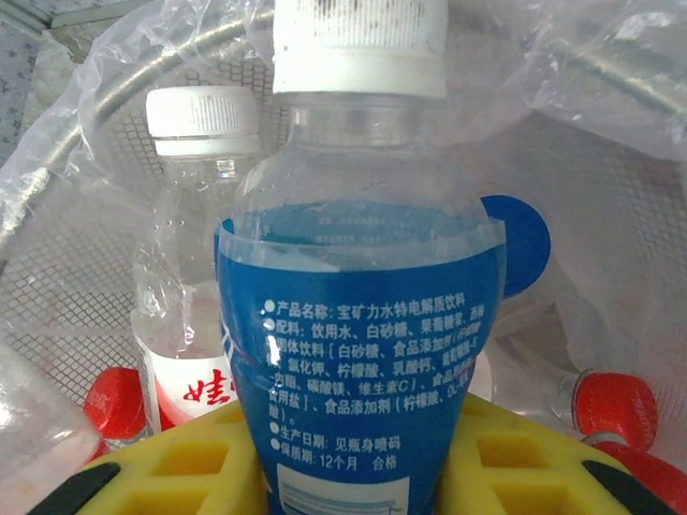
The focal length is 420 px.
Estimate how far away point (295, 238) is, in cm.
6.0
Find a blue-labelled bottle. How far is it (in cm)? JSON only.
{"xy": [361, 265], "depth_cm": 5.4}
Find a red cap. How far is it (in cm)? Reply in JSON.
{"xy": [113, 407], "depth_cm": 17.5}
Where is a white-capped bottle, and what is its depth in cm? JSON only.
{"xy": [177, 343], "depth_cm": 12.9}
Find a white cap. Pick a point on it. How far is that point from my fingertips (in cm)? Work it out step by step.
Where the fingertips would meet: at (349, 416), depth ~ 9.3 cm
White cap: at (380, 47), depth ~ 6.2 cm
Forward = object depth - fingertip depth = 6.2 - 9.3 = -3.1 cm
Right of the fingertips ~ 0.4 cm
Down from the fingertips ~ -6.6 cm
Straight-line distance = sqrt(forward**2 + right**2 + down**2) = sqrt((-3.1)**2 + 0.4**2 + (-6.6)**2) = 7.3 cm
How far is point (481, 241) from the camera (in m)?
0.061
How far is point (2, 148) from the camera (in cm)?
70.0
